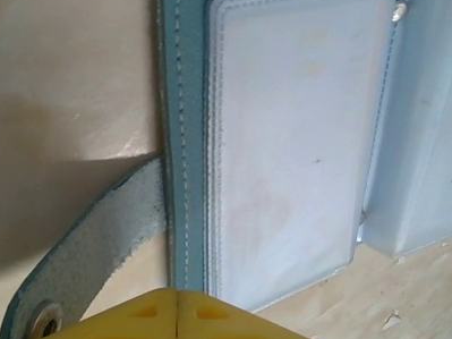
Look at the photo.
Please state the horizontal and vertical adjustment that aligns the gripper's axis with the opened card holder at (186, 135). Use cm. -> right 0.2; up 3.0
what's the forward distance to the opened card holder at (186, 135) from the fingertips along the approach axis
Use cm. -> 2.5
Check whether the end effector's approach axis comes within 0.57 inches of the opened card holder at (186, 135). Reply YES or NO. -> NO
